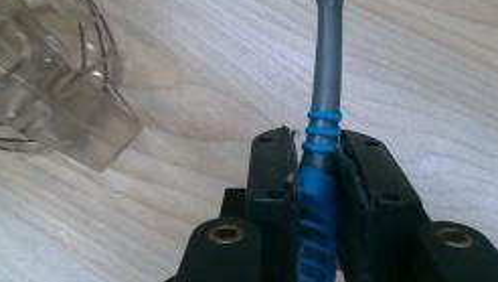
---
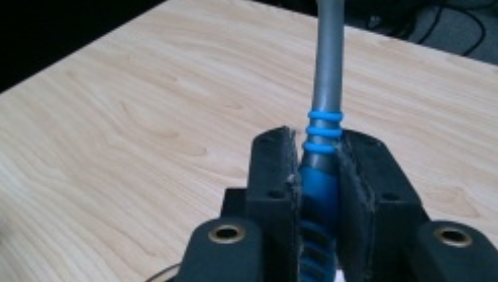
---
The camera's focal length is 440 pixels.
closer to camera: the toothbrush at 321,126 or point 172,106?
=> That would be the toothbrush at 321,126.
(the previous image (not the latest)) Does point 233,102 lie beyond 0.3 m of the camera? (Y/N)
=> N
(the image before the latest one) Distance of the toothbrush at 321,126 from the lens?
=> About 0.096 m from the camera.
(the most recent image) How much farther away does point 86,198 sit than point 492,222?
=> That's about 0.095 m.
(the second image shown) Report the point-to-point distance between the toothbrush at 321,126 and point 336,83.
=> 0.010 m or so.
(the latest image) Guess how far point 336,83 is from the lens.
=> I'd estimate 0.098 m.
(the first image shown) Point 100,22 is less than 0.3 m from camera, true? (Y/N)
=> Y
